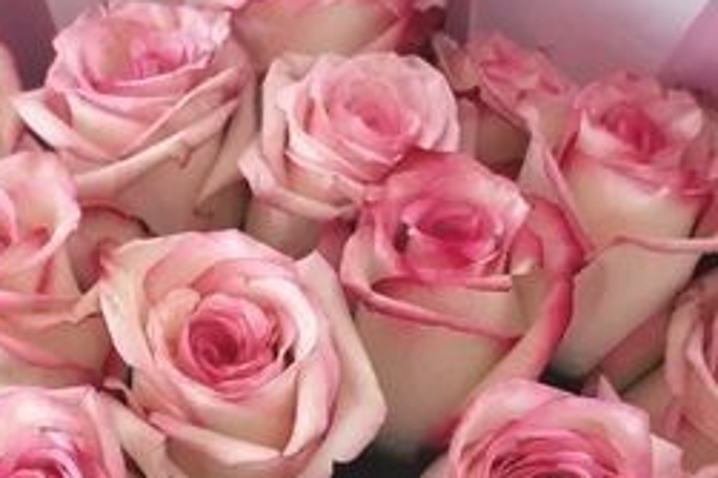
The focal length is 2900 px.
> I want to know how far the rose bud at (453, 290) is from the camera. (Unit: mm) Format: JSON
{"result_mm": 563}
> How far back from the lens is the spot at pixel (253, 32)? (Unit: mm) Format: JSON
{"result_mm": 623}
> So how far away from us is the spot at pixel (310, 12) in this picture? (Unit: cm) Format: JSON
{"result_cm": 61.9}
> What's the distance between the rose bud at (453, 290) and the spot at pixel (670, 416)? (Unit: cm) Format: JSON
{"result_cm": 5.5}
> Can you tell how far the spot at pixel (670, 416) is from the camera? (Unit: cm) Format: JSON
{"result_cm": 58.4}
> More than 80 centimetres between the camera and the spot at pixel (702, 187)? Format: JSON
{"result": false}
